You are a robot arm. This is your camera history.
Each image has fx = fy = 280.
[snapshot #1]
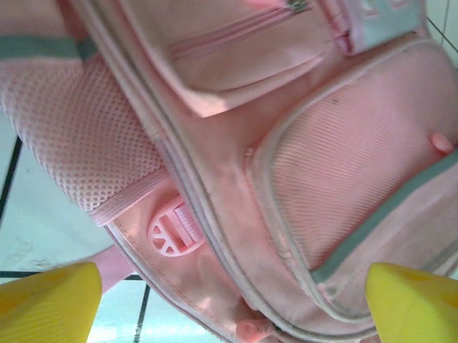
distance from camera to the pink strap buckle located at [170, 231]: 17.0 cm
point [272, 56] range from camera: 15.8 cm
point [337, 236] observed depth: 17.7 cm
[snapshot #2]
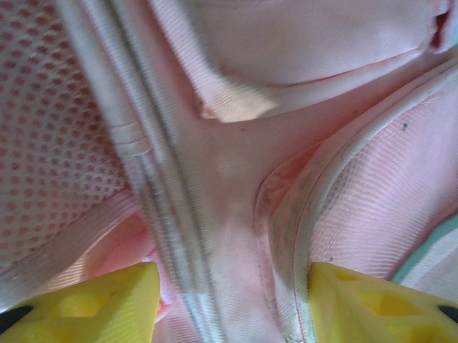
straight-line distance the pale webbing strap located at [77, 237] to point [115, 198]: 1.6 cm
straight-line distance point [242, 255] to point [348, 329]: 4.6 cm
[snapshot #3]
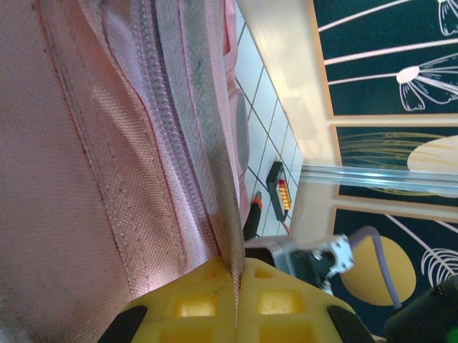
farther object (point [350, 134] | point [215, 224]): Point [350, 134]
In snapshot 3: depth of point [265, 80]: 56.8 cm
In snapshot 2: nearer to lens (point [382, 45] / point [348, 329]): Point [348, 329]
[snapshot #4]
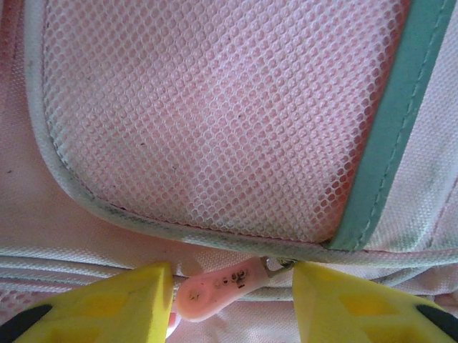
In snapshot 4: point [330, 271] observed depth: 8.2 cm
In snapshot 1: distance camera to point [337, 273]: 16.6 cm
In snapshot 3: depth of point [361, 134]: 68.4 cm
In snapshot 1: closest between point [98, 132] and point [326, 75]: Point [98, 132]
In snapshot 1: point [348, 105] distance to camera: 18.3 cm
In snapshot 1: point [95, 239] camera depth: 18.9 cm
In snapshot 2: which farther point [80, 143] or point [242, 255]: Point [242, 255]
